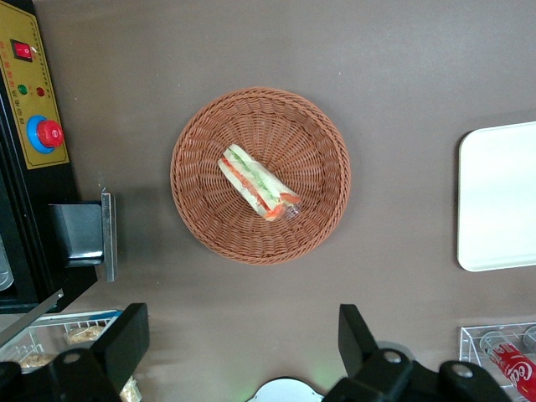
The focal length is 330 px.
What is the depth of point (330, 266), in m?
0.628
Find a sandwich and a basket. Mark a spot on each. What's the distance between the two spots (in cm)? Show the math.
Sandwich: pixel (256, 182), depth ≈ 48.4 cm
Basket: pixel (323, 159), depth ≈ 54.9 cm
Offset across the image ≈ 11.8 cm
Depth offset = 54.9 − 48.4 = 6.5 cm
Distance = √(offset across the image² + depth offset²) = √(11.8² + 6.5²) = 13.5 cm
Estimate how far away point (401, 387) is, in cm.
9.2
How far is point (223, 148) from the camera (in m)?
0.555
